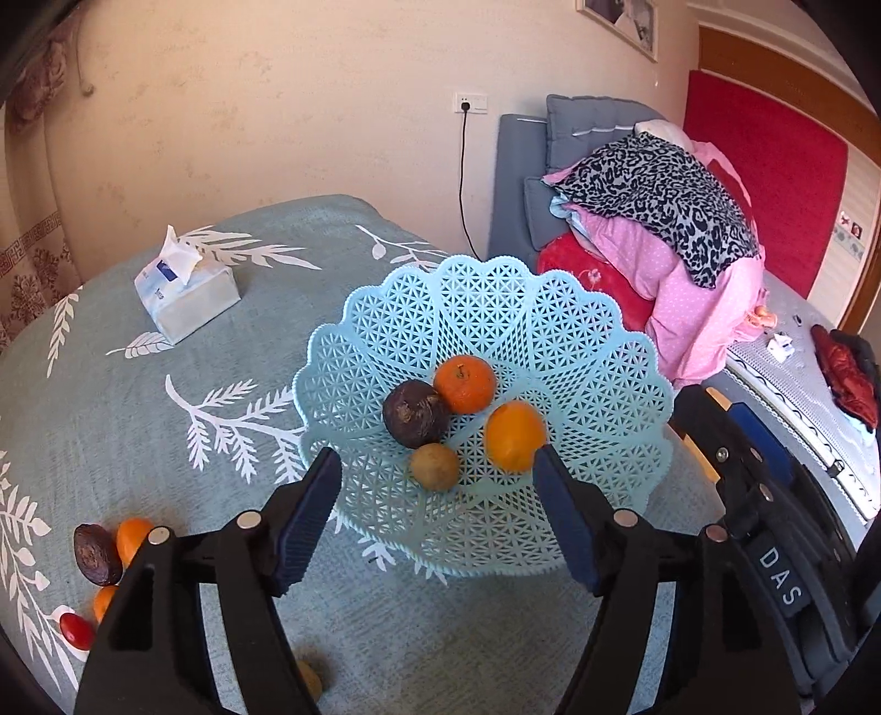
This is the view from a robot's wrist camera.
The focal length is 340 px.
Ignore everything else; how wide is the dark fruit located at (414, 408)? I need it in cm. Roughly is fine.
Somewhere near 4 cm.
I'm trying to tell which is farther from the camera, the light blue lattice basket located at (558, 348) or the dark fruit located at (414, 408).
The light blue lattice basket, by depth.
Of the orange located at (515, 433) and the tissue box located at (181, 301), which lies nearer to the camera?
I'd say the orange.
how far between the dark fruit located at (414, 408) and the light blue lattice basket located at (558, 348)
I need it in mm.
About 119 mm, straight-line.
